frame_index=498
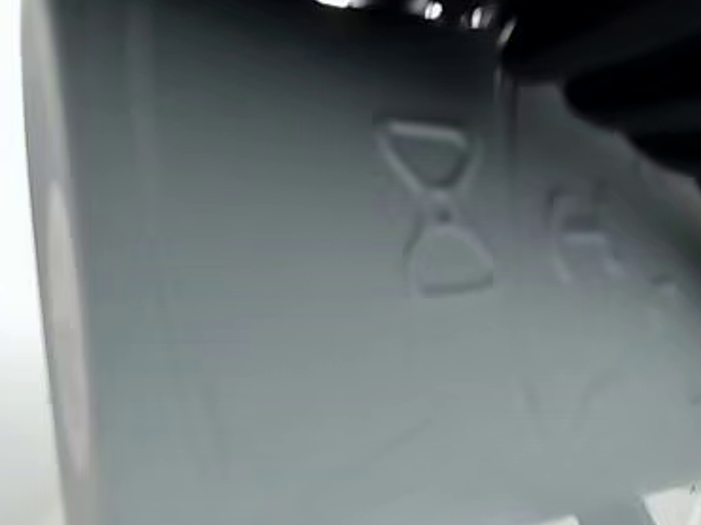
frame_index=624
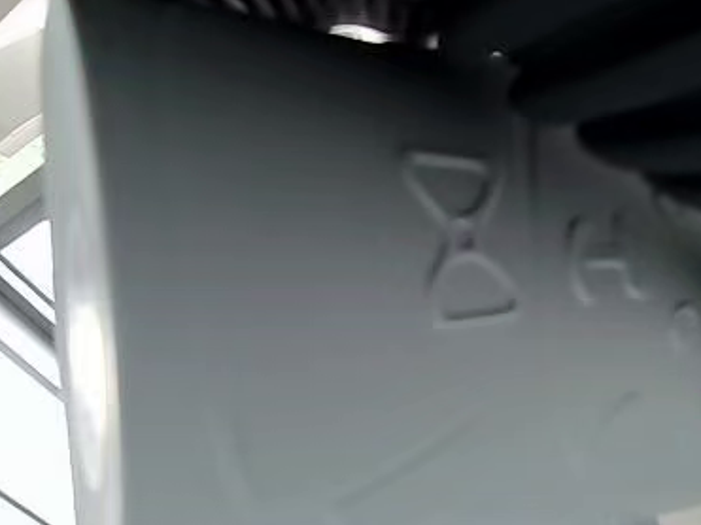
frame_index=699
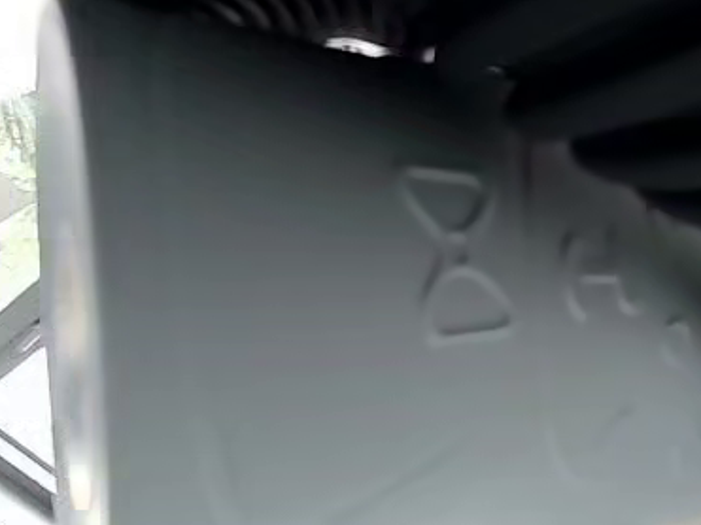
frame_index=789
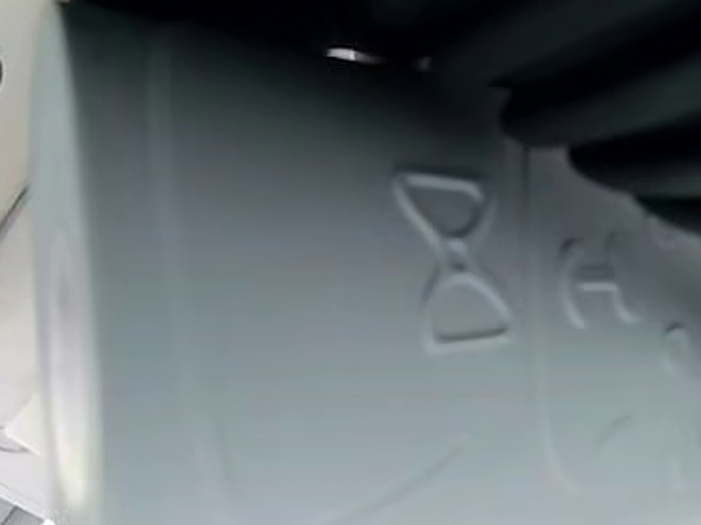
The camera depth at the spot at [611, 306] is 6.9 cm.
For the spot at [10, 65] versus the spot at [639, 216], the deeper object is the spot at [10, 65].
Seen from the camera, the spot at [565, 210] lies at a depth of 6.8 cm.
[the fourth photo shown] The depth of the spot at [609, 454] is 6.9 cm.
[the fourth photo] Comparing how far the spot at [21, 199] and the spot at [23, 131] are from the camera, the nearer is the spot at [23, 131].
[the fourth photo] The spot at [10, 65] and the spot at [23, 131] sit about 12.0 cm from each other.
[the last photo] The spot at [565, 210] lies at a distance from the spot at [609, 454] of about 3.0 cm.
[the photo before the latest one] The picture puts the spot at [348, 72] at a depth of 6.6 cm.
